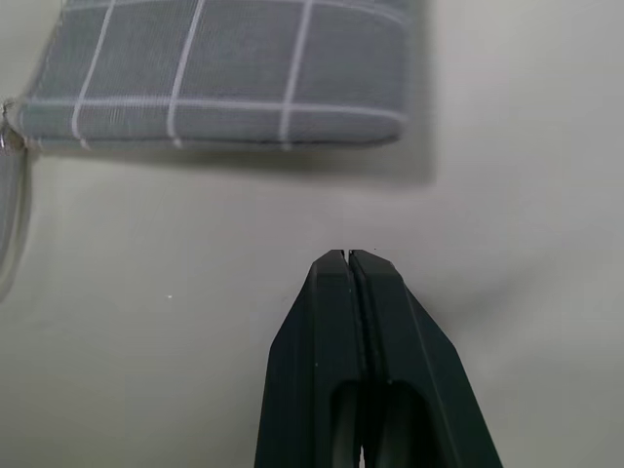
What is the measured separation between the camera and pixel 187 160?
0.417ft

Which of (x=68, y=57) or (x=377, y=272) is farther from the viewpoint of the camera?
(x=68, y=57)

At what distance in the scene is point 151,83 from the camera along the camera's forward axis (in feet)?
0.41

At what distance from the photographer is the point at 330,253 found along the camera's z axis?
9.0 cm

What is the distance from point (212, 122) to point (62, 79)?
66 mm

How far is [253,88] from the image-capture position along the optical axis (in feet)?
0.39

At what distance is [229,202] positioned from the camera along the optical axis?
122mm

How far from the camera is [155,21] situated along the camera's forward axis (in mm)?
134

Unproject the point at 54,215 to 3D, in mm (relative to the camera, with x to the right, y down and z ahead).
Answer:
(-88, -6, 133)

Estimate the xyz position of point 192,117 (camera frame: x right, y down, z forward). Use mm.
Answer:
(-36, -36, 120)

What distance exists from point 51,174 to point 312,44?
10.1 cm

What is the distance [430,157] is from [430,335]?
0.08 meters

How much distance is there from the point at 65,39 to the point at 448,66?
0.14m

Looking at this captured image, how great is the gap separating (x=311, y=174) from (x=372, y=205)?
22 mm

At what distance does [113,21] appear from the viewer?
139 mm

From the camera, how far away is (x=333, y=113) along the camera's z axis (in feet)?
0.37

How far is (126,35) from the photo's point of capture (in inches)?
5.35

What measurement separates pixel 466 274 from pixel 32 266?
0.14 m

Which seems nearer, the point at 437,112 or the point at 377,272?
the point at 377,272

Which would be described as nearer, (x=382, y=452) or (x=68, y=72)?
(x=382, y=452)

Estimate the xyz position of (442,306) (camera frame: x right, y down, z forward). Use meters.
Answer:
(0.039, 0.021, 0.110)
